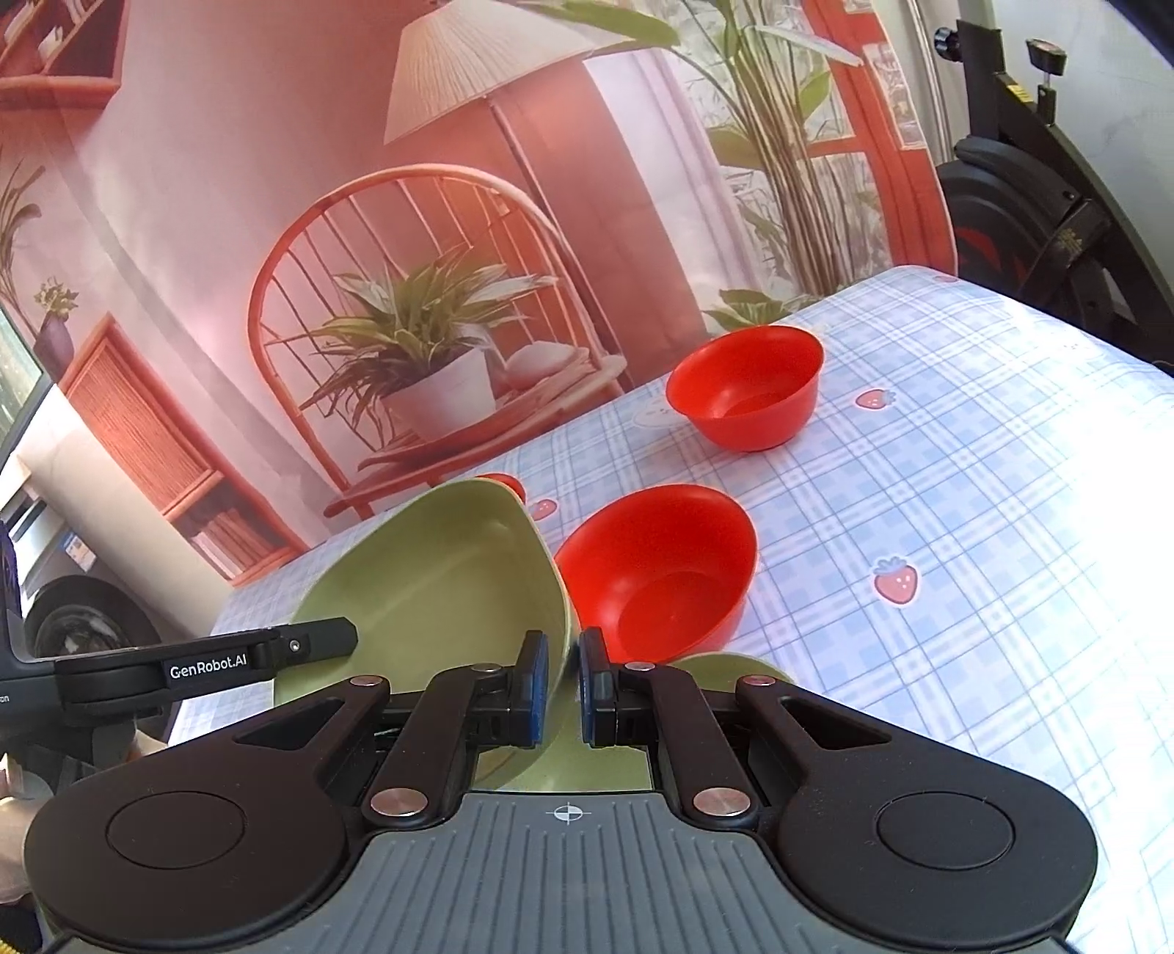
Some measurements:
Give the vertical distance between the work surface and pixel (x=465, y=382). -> 3.0 cm.
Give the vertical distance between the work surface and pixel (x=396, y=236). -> 22.7 cm.
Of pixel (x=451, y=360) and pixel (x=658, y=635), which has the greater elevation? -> Pixel (x=451, y=360).
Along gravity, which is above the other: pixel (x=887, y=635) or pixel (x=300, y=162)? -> Pixel (x=300, y=162).
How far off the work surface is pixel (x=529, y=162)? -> 22.5 cm.
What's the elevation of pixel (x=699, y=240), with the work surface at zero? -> 5.8 cm.
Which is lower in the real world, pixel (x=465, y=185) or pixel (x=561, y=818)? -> Pixel (x=561, y=818).
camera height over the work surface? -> 24.1 cm.
